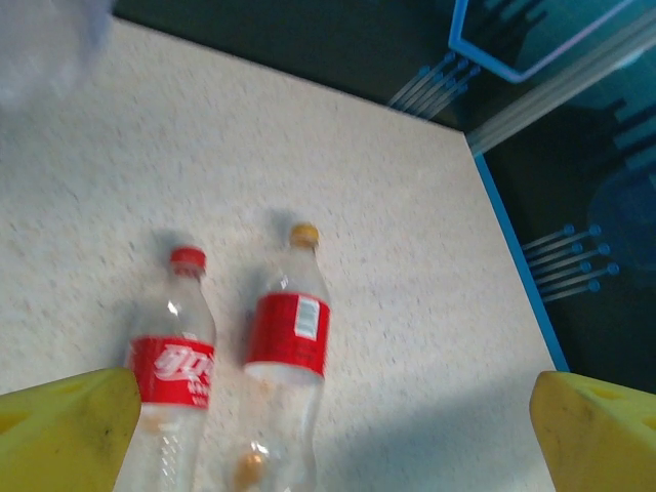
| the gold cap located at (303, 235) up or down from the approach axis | down |
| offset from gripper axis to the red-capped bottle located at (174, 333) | left 11.3 cm, down 11.2 cm |
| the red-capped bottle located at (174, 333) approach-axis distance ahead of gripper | 15.4 cm |
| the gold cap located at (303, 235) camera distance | 40.8 cm |
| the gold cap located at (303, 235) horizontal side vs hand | left |
